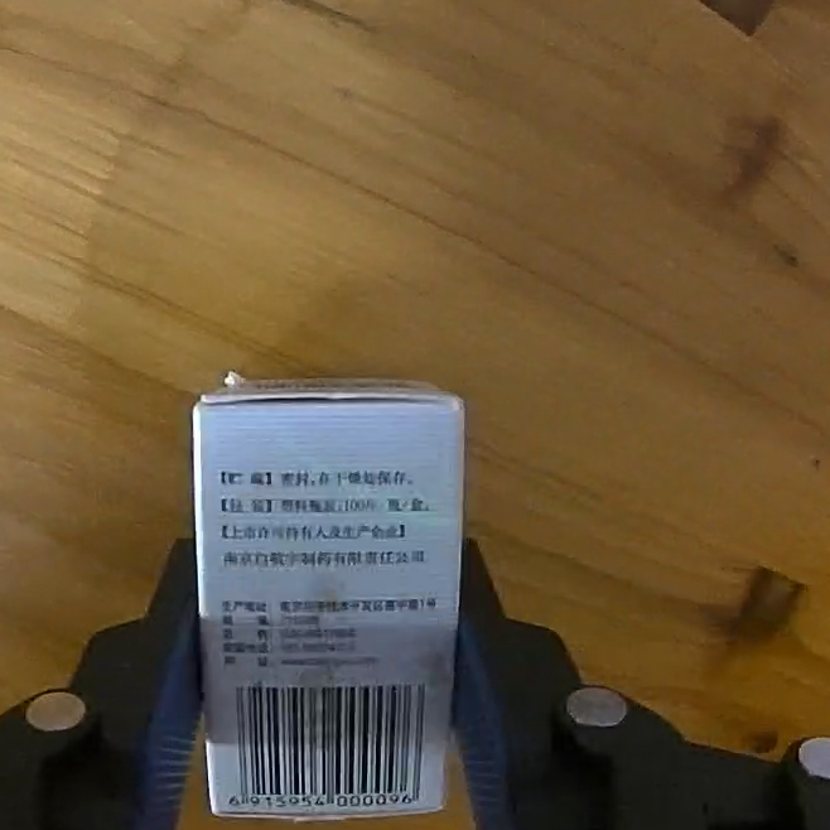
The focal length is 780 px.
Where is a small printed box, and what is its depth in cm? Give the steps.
Position in the image: (327, 596)
Edges: (197, 597), (459, 597)
Size in pixels = 459 - 197 = 262 px
Actual size ≈ 3.4 cm
Distance = focal length · actual size / size in pixels = 780 · 3.4 / 262 = 10.1 cm
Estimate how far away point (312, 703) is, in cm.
9.8
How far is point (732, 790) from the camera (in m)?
0.064
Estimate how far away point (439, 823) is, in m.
0.161
